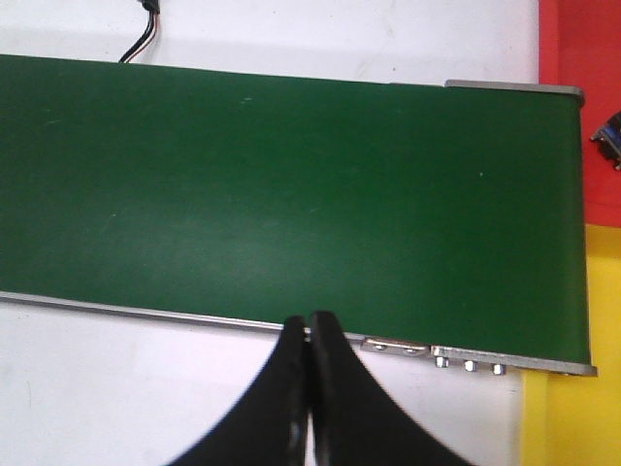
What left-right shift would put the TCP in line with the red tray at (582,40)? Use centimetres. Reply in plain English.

With respect to the gripper tips, the lateral displacement of the red tray at (582,40) is 20.5 centimetres right.

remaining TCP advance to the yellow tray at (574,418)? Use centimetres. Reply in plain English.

The approach depth from the fingertips to the yellow tray at (574,418) is about 13.1 centimetres.

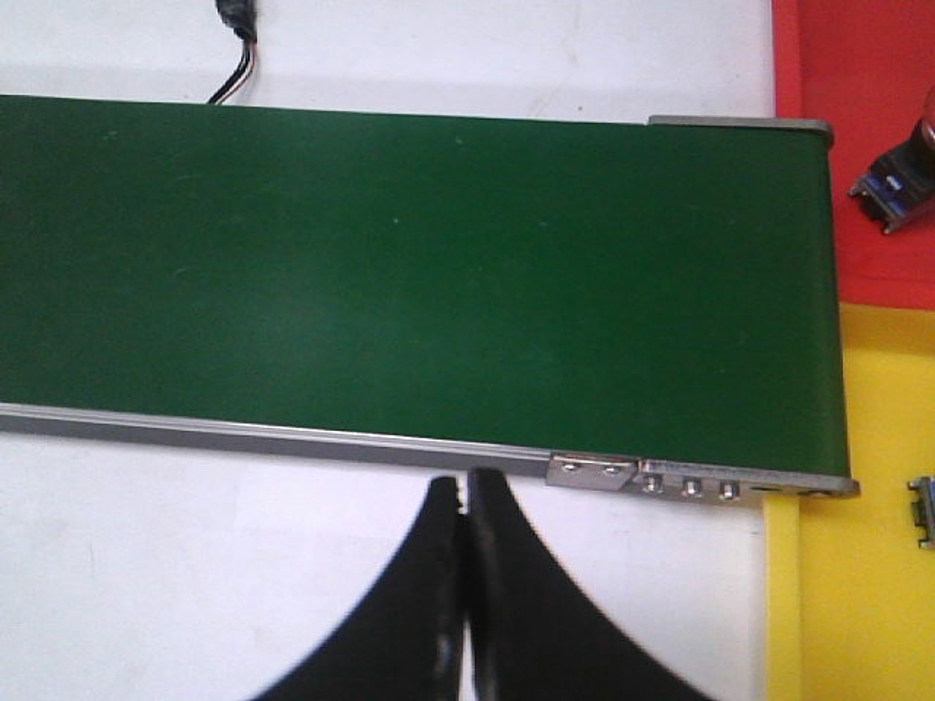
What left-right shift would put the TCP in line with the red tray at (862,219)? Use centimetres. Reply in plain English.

With respect to the gripper tips, the lateral displacement of the red tray at (862,219) is 20.2 centimetres right.

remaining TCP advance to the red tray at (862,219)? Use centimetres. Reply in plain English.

The approach depth from the fingertips to the red tray at (862,219) is about 27.6 centimetres.

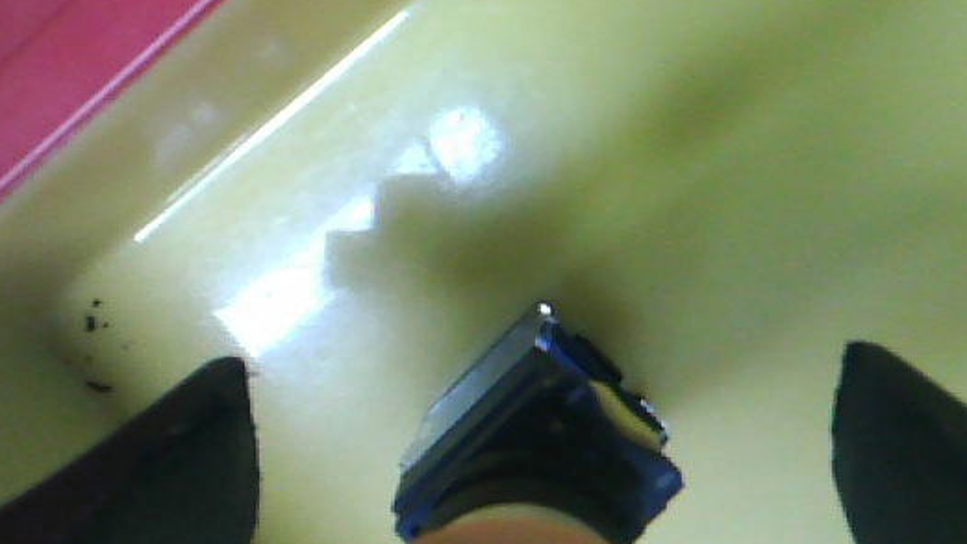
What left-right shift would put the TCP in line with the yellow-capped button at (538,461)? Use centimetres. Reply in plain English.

With respect to the gripper tips, the lateral displacement of the yellow-capped button at (538,461) is 0.3 centimetres left.

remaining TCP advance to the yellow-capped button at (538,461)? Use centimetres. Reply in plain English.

The approach depth from the fingertips to the yellow-capped button at (538,461) is about 1.2 centimetres.

